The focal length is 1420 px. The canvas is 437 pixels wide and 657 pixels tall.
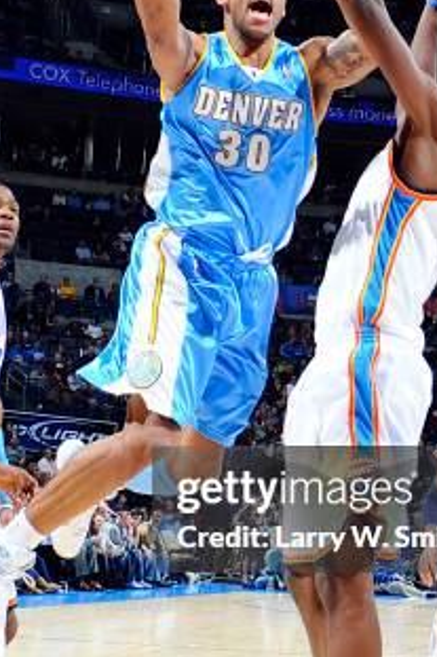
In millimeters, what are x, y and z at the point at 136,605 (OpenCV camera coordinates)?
(-847, 2848, 14732)

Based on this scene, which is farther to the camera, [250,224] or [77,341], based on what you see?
[77,341]

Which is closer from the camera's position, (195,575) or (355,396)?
(355,396)

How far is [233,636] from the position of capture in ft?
39.6

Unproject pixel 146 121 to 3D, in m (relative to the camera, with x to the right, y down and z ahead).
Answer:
(-1.50, -4.34, 29.70)

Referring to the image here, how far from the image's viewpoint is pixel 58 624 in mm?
12038

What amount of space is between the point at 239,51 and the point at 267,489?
49.5 feet

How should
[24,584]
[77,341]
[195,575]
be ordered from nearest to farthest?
[24,584] < [195,575] < [77,341]

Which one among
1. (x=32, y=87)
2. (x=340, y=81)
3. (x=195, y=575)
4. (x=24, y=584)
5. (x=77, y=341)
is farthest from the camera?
(x=32, y=87)

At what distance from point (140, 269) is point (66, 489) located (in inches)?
28.5

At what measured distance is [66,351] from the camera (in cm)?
2336

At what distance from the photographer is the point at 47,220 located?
27763 mm

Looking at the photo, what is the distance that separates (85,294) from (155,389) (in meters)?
21.7

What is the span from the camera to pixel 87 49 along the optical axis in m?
29.5

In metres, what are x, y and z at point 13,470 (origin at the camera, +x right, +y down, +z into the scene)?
(-0.72, 0.50, 5.04)

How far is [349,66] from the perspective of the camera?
4655 mm

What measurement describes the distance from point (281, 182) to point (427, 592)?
14.9m

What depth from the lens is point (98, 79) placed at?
27.9 metres

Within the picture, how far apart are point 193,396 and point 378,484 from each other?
0.59 meters

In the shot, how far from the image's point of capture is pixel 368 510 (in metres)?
4.01

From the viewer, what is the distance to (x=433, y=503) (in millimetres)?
6309

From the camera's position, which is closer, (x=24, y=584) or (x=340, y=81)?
(x=340, y=81)

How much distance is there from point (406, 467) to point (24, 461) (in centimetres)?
1407
